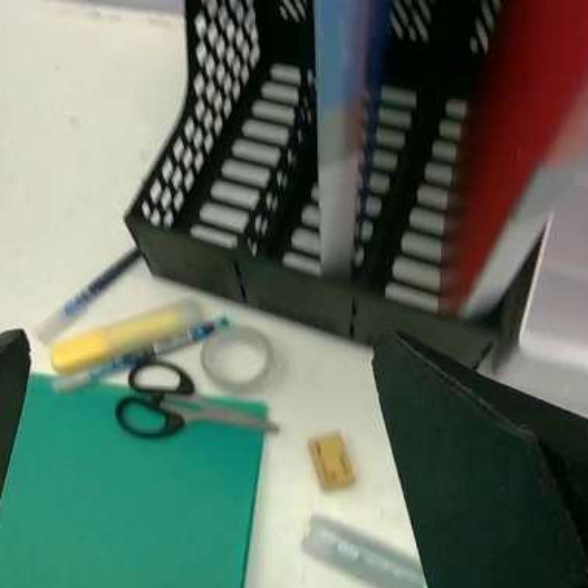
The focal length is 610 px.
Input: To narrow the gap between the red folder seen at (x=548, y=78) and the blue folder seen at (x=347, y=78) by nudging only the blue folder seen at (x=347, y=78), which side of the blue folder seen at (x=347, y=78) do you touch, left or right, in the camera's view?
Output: Left
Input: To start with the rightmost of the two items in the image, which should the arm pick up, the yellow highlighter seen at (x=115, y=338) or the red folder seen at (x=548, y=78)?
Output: The red folder
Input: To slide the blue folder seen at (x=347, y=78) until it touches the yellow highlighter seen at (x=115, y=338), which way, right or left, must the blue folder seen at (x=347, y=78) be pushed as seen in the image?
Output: Left
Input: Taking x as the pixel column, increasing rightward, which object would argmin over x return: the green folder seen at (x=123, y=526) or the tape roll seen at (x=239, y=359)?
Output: The green folder
